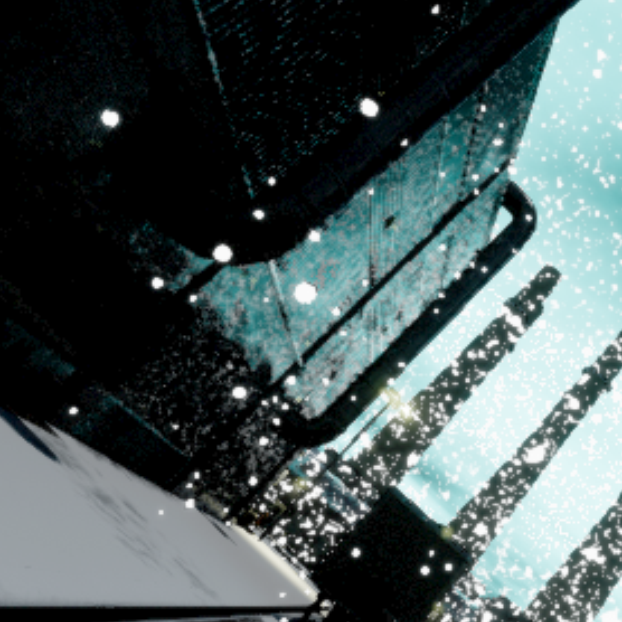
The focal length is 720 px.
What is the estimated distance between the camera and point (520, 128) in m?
22.1

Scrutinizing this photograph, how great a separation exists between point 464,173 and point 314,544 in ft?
195

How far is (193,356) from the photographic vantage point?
1629 cm

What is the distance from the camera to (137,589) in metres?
7.37

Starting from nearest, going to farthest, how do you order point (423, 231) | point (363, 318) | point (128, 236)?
1. point (128, 236)
2. point (423, 231)
3. point (363, 318)

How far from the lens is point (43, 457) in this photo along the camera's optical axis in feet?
32.8

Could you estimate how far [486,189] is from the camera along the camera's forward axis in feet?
77.5

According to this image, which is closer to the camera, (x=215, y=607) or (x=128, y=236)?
(x=215, y=607)

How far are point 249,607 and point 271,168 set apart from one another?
7.78 metres

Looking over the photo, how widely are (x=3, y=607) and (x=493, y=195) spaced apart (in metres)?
23.5

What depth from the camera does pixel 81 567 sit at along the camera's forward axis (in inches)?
264

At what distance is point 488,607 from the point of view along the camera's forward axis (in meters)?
68.6

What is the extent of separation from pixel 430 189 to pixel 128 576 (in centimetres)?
1479

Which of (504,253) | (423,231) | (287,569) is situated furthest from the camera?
(287,569)

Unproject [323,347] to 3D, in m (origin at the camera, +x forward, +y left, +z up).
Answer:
(22.02, -0.56, -1.14)

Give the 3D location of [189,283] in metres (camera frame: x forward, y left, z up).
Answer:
(13.93, 2.05, 0.49)

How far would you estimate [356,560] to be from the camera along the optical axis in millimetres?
16846

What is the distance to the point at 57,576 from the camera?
577 centimetres

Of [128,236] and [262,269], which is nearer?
[128,236]

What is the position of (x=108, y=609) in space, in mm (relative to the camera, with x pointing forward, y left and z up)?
(6411, 1598, -2503)

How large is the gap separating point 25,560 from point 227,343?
1151 centimetres

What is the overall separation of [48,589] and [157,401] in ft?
37.1

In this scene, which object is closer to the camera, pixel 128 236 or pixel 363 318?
pixel 128 236
